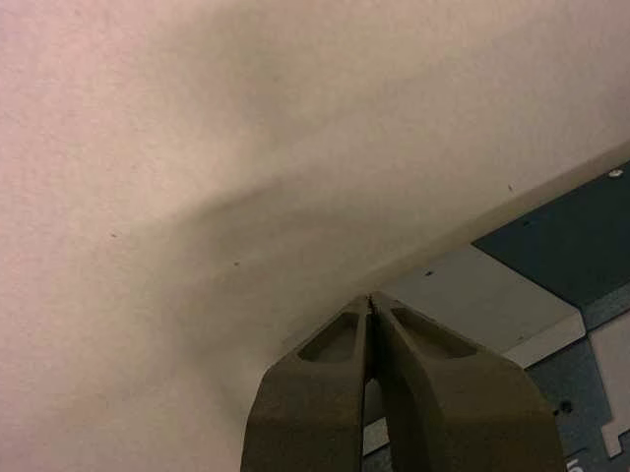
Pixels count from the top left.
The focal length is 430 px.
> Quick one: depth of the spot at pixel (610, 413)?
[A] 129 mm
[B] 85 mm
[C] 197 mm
[A] 129 mm
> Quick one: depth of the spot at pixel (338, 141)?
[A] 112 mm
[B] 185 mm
[B] 185 mm
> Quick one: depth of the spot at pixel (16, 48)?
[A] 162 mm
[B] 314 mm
[A] 162 mm
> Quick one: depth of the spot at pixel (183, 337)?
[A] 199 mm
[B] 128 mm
[A] 199 mm
